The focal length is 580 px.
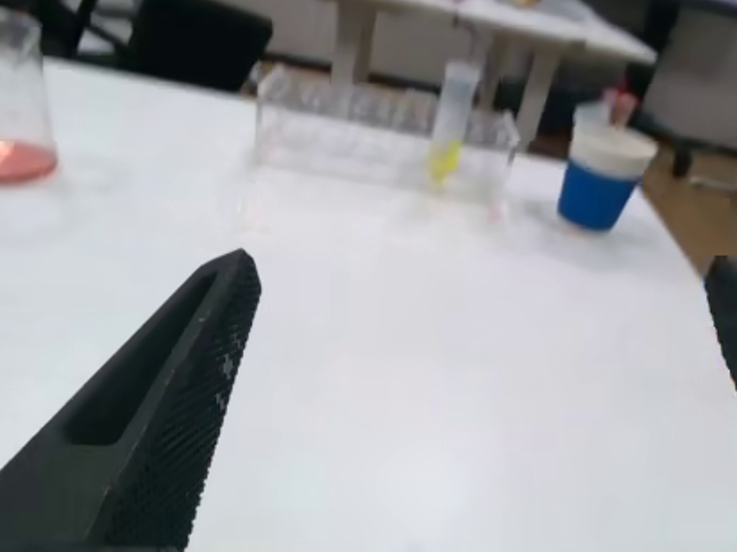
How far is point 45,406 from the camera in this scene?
1.020 feet

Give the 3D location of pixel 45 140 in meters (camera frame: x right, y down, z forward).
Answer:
(-0.247, -0.105, 0.484)

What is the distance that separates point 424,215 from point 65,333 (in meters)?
0.304

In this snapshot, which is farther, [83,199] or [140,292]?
[83,199]

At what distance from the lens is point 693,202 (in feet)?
8.712

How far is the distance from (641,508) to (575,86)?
3.205 metres

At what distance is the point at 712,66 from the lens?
318.7 centimetres

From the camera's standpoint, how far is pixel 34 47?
0.451 m

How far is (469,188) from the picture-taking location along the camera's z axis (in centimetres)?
57.1

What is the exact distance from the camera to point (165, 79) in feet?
4.016

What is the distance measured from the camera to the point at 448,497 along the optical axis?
29.0 centimetres

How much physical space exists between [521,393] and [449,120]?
27.8cm

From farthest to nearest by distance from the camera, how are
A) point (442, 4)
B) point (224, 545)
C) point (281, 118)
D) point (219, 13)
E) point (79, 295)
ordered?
1. point (442, 4)
2. point (219, 13)
3. point (281, 118)
4. point (79, 295)
5. point (224, 545)

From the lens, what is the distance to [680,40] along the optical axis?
10.237 ft

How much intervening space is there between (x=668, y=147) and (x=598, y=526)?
3555 mm

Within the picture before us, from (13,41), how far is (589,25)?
1829 mm

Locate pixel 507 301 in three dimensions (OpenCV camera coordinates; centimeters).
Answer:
(10.8, 1.9, 44.2)

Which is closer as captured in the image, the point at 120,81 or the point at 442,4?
the point at 120,81

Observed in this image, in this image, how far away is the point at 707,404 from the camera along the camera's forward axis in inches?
14.65

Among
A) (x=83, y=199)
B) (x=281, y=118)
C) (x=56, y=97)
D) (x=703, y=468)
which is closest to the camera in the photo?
(x=703, y=468)

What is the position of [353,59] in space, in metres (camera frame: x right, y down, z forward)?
(-0.040, -0.652, 1.791)

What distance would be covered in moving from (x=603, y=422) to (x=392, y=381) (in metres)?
0.135

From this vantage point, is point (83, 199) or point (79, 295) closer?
point (79, 295)
